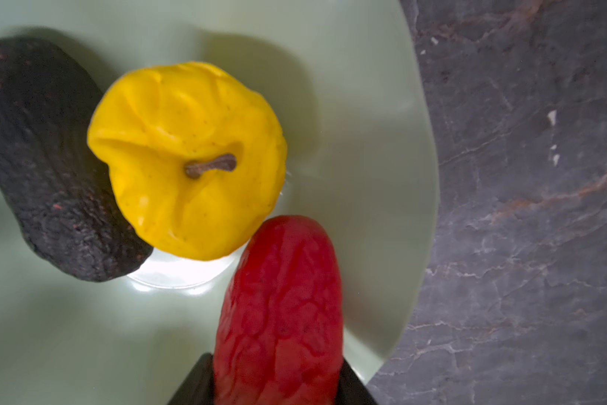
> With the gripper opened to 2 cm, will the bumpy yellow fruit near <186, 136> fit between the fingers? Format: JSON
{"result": false}
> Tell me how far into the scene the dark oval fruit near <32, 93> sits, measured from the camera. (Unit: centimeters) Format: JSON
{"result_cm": 8.6}
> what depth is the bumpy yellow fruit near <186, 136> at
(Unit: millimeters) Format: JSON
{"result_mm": 74}
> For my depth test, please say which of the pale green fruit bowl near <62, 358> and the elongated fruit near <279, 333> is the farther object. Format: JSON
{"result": "pale green fruit bowl"}
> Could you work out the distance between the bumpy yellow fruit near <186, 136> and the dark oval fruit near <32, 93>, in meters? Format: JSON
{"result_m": 0.061}
